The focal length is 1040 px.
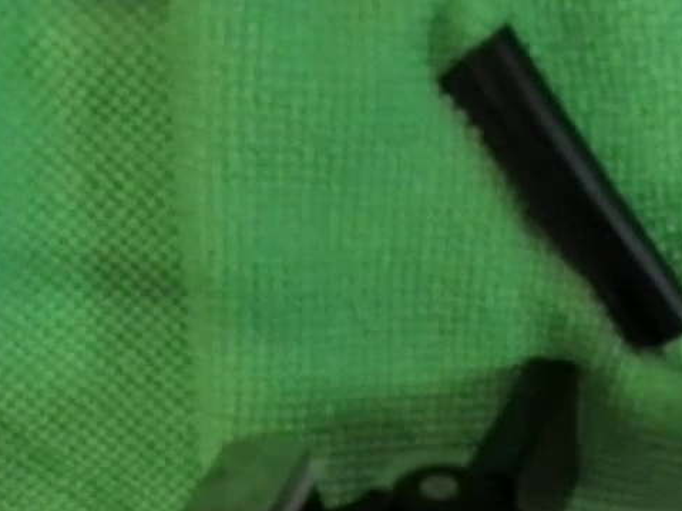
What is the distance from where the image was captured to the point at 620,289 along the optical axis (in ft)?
0.467

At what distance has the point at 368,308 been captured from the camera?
151 millimetres

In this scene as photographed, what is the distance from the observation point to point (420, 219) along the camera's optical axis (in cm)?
14.9

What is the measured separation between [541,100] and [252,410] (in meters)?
0.061

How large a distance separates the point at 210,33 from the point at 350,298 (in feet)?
0.131

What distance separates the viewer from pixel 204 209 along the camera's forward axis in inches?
5.89

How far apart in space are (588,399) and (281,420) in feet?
0.148

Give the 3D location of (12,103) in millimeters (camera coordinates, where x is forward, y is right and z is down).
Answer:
(157, -44, -21)

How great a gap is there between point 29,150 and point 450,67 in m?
0.060

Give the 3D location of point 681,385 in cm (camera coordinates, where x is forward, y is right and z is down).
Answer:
(14.9, 5.0, 1.9)

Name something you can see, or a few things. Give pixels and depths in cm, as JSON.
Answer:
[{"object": "black strip", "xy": [574, 190], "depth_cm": 13.9}]

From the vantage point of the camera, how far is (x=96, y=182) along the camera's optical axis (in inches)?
6.18

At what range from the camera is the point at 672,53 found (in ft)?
0.450

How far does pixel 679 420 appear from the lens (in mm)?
150

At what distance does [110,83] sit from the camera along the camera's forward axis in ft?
0.504
